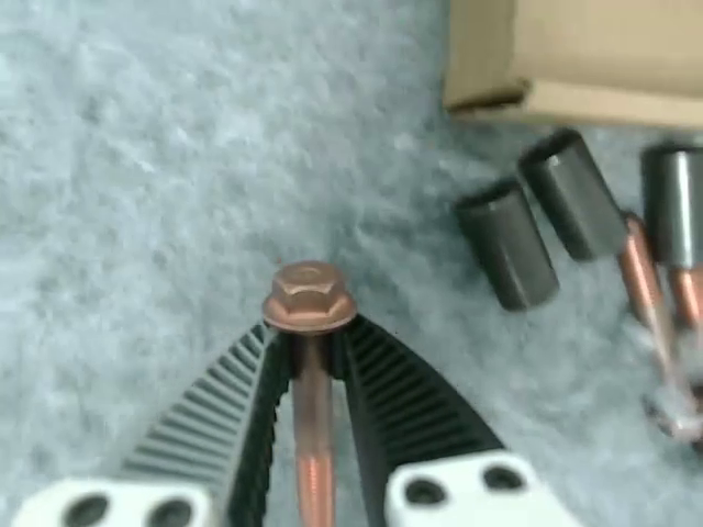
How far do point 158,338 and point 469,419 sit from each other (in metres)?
0.083

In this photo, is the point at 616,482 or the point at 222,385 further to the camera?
the point at 616,482

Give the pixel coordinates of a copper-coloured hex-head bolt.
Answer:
(313, 396)

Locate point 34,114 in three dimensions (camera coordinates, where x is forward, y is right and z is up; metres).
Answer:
(0.116, -0.071, 0.034)

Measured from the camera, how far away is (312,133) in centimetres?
12.3

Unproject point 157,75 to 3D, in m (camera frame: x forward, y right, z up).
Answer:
(0.116, -0.043, 0.043)

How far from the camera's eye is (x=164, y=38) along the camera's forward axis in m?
0.115

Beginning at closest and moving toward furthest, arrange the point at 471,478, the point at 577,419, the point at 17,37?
the point at 471,478 < the point at 17,37 < the point at 577,419

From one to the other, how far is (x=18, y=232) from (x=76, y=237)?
1.4 cm

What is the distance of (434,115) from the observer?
0.126 m

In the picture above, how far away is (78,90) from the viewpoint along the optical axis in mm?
115

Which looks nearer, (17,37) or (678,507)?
(17,37)

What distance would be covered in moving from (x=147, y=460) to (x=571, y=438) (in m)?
0.129

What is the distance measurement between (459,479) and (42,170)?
11.3cm

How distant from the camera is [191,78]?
0.385ft

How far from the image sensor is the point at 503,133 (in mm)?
129

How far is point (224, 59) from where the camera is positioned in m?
0.117

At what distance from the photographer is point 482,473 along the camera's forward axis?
74 mm
